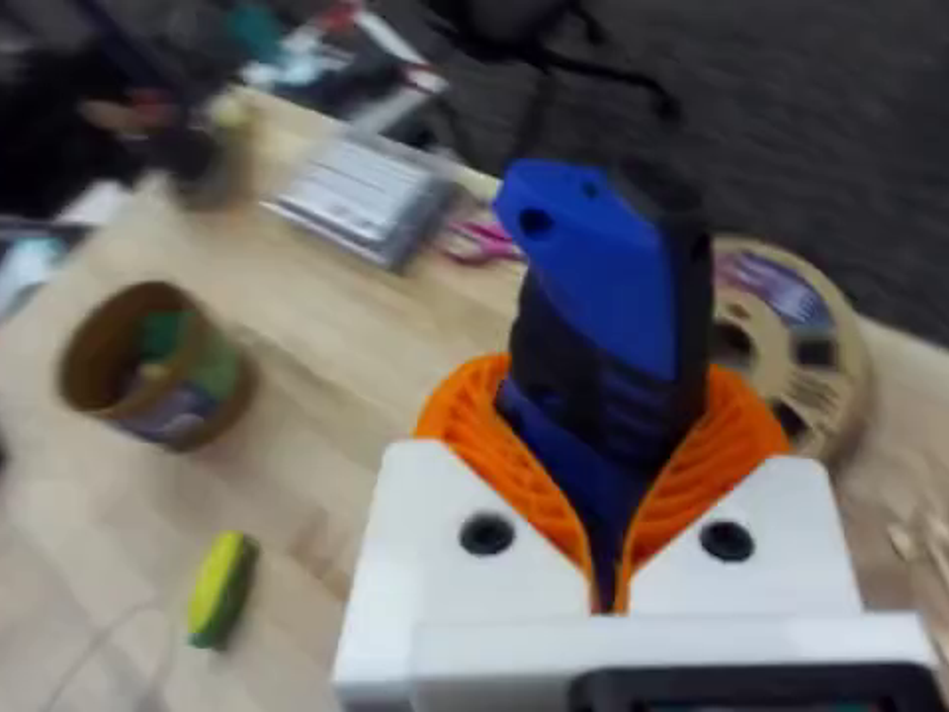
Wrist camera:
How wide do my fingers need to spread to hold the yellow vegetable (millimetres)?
43 millimetres

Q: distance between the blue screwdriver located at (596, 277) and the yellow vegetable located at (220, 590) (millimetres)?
551 millimetres

